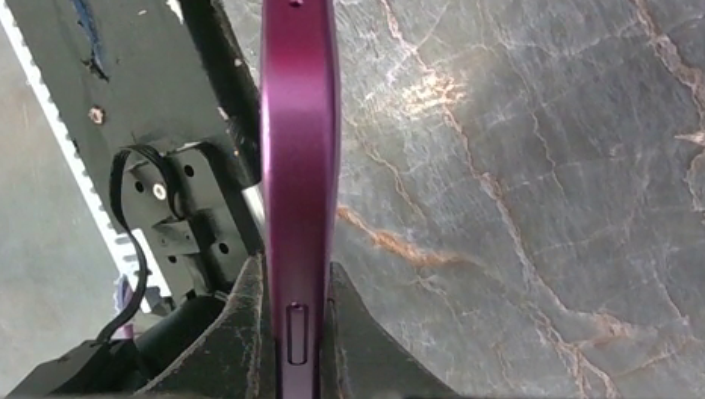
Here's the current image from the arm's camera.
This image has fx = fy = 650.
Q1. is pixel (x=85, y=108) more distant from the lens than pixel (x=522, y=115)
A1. Yes.

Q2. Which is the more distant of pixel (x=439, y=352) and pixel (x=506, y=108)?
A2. Pixel (x=439, y=352).

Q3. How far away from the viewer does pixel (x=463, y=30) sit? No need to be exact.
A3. 22 centimetres or so.

